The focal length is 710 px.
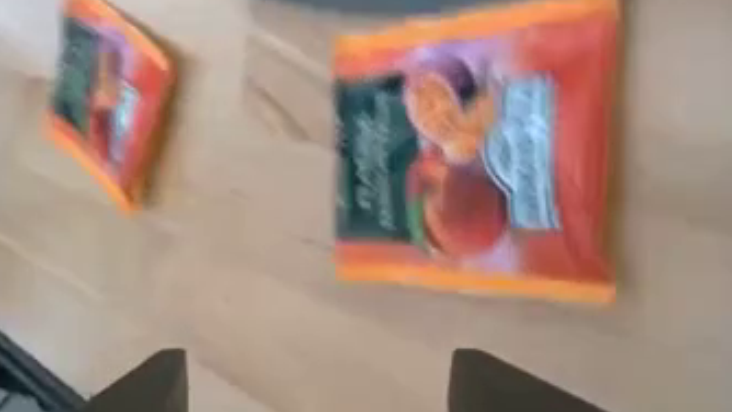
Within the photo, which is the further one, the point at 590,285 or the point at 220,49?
the point at 220,49

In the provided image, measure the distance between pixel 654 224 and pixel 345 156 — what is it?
0.260 ft

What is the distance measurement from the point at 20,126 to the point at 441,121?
0.236m

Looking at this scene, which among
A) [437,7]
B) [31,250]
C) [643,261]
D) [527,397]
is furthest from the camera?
[31,250]

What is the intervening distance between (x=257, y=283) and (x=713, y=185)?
0.135 m

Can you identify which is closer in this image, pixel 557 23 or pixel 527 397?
pixel 527 397

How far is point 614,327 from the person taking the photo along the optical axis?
0.518 feet

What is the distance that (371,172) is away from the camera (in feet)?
0.623

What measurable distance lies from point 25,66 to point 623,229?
268mm

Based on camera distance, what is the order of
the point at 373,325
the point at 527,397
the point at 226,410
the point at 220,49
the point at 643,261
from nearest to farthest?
the point at 527,397 → the point at 643,261 → the point at 373,325 → the point at 220,49 → the point at 226,410

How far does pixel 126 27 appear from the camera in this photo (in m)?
0.250

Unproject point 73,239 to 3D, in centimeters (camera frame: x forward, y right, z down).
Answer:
(30.6, -13.2, 1.5)

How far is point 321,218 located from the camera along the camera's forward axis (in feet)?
0.680

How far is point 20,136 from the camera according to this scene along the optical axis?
324 mm

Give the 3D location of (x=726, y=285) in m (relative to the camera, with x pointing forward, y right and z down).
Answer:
(0.144, 0.067, 0.015)

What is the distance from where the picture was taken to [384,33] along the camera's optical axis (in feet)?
0.601

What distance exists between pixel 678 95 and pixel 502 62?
35 millimetres

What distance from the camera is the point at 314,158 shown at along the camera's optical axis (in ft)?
0.675

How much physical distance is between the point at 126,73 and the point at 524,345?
0.552ft

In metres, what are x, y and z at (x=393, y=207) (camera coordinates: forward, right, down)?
(0.187, 0.006, 0.000)

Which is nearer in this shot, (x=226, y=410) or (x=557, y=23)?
(x=557, y=23)

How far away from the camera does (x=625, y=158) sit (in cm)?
15.2

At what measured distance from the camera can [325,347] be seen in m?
0.213
